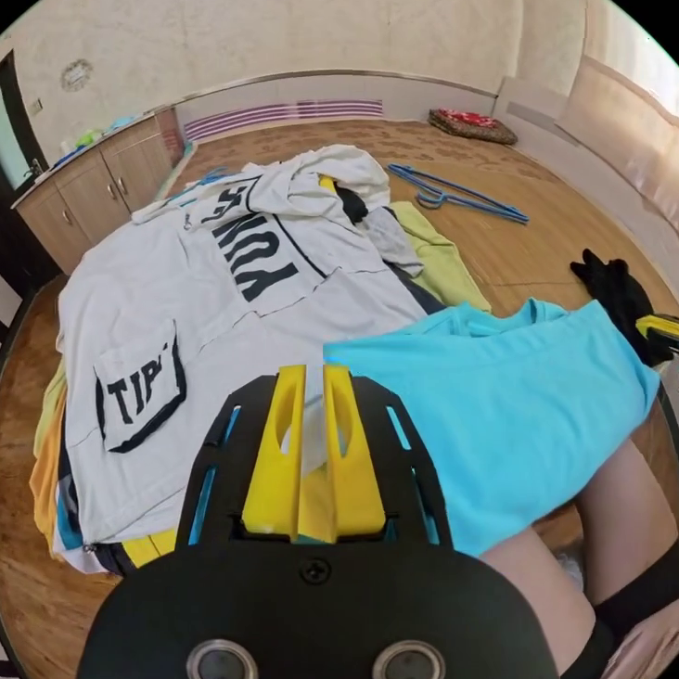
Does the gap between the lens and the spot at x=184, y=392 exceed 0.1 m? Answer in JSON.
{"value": true}
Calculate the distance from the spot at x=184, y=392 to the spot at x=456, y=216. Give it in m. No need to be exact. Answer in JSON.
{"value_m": 0.67}
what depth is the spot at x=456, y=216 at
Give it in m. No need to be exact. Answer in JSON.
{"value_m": 0.57}
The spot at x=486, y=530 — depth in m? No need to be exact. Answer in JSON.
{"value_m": 0.17}
